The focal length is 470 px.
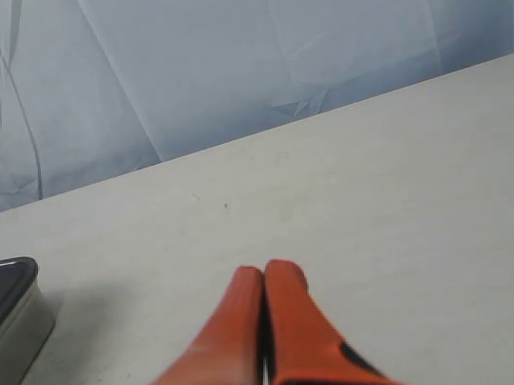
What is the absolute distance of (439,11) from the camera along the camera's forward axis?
2.145 ft

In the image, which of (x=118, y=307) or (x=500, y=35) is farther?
(x=500, y=35)

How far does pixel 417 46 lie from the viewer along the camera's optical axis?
679mm

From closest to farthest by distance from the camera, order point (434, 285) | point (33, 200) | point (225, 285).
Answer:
point (434, 285) < point (225, 285) < point (33, 200)

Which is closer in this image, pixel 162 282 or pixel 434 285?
pixel 434 285

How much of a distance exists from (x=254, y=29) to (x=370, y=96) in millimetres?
207

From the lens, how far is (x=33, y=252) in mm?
595

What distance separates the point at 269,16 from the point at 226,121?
0.560 feet

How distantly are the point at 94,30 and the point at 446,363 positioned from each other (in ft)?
1.943

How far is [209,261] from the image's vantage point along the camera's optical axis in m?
0.467

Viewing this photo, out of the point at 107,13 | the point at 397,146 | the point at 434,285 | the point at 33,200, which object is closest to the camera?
the point at 434,285

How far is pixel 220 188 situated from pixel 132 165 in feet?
0.814

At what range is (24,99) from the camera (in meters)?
0.706

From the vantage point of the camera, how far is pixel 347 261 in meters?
0.406

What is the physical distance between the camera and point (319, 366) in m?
0.074

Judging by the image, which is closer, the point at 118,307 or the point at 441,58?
the point at 118,307

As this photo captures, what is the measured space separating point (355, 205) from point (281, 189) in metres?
0.097

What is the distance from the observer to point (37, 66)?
0.679 metres

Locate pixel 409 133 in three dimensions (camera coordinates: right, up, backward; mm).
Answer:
(180, 69, -553)

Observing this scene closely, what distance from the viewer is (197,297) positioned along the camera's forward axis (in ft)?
1.405

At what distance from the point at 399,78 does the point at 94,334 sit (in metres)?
0.542

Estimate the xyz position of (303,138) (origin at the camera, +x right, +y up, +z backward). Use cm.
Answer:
(6.3, 7.2, -62.7)

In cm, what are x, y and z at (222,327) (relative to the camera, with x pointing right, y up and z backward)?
(-0.6, -2.5, -8.8)
